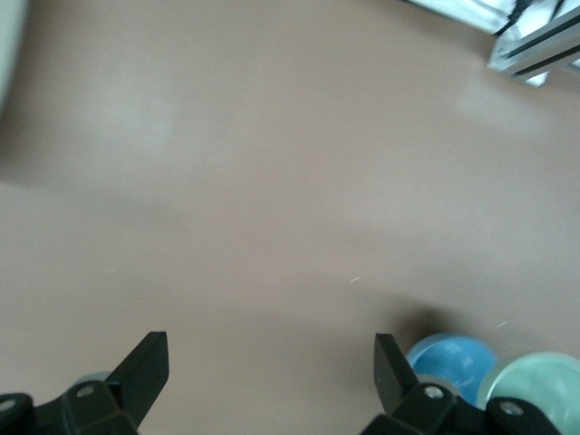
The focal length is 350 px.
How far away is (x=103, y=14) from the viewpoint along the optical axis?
0.439 meters

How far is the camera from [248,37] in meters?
0.451

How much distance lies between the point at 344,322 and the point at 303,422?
167 mm

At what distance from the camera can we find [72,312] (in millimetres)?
482

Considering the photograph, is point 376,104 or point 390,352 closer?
point 390,352

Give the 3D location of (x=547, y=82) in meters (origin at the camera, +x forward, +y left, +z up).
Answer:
(0.478, -0.350, 0.192)

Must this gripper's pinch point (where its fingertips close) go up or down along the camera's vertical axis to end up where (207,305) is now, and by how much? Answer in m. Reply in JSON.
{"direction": "down", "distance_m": 0.056}

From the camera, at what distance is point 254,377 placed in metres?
0.506

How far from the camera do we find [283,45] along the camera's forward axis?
1.491ft

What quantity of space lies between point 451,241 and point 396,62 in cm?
25.7

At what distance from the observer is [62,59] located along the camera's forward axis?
442mm

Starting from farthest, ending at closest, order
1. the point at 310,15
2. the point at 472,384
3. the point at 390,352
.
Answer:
the point at 472,384, the point at 310,15, the point at 390,352

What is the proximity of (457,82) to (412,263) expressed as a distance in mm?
255

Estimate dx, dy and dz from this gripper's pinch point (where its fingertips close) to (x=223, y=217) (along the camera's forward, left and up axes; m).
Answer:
(0.312, 0.084, 0.067)

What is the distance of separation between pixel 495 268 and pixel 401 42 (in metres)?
0.343

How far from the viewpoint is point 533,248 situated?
50.5cm

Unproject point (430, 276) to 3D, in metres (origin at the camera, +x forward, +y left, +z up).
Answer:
(0.502, -0.197, -0.080)

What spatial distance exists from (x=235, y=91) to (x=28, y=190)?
0.991 ft

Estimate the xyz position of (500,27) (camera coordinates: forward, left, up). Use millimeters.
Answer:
(452, -270, 251)

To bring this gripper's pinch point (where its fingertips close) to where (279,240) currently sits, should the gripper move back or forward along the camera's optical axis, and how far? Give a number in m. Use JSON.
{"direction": "forward", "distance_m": 0.320}

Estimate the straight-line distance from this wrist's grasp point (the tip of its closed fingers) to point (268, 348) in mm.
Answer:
359

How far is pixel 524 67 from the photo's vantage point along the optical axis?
0.431 metres

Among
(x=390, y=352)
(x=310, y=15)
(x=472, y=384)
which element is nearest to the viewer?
(x=390, y=352)

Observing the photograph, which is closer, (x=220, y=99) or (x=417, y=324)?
(x=220, y=99)

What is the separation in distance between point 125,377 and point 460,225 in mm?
483

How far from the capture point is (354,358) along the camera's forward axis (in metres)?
0.511

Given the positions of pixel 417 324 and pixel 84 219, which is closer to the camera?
pixel 84 219
